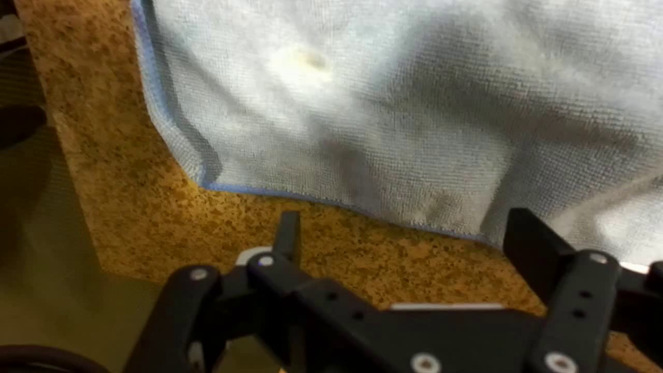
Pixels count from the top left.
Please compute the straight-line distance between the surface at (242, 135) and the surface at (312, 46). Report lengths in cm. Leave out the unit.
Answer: 6.5
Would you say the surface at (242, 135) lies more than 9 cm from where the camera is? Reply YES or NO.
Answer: YES.
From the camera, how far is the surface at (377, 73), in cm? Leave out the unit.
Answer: 18.1
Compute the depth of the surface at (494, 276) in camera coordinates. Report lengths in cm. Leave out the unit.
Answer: 23.2
